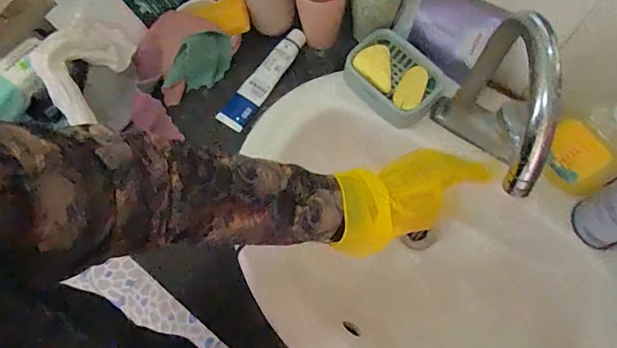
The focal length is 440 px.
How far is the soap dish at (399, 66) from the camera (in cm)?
60.0
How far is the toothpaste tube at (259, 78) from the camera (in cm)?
63.8
